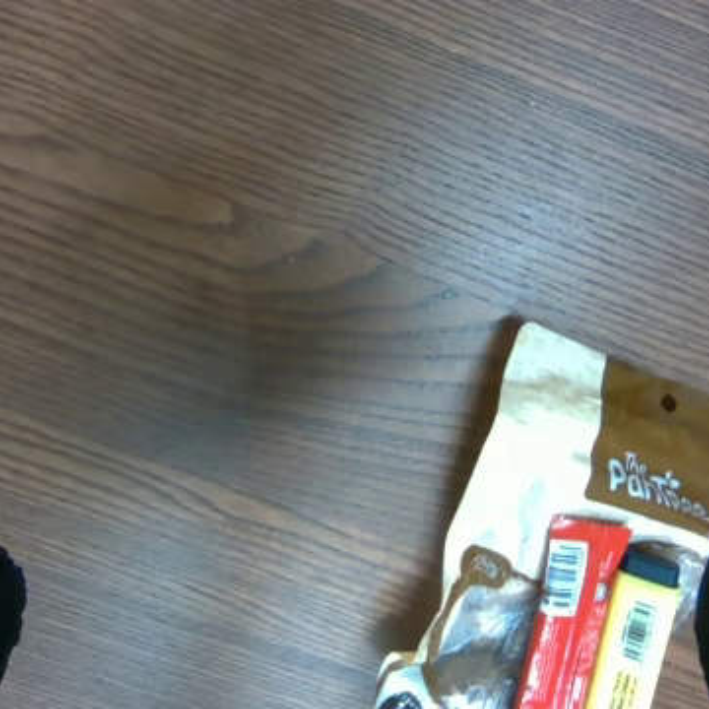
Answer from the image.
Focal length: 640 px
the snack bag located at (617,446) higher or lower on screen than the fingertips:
higher
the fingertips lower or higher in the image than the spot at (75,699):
higher
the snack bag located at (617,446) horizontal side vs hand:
right
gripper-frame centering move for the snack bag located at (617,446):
11.1 cm right, 7.6 cm down
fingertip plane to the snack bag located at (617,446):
14.8 cm
